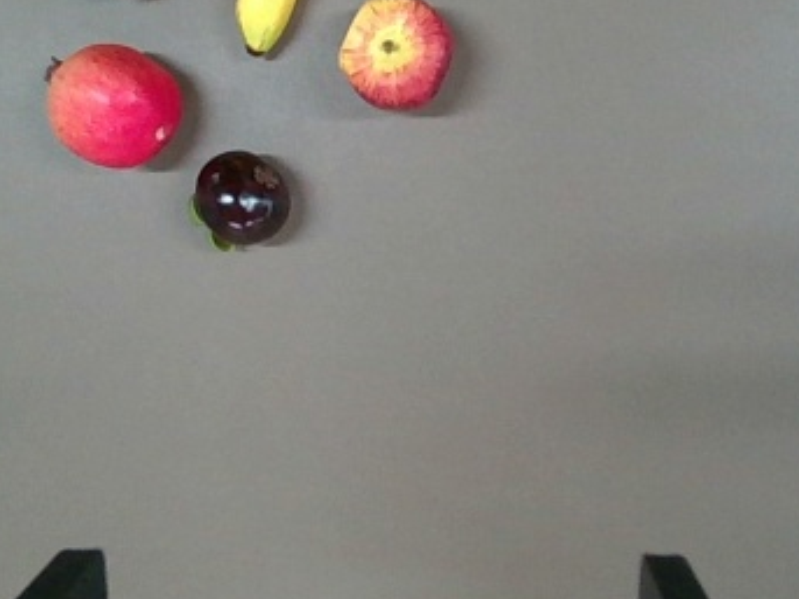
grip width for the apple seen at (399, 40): 0.063 m
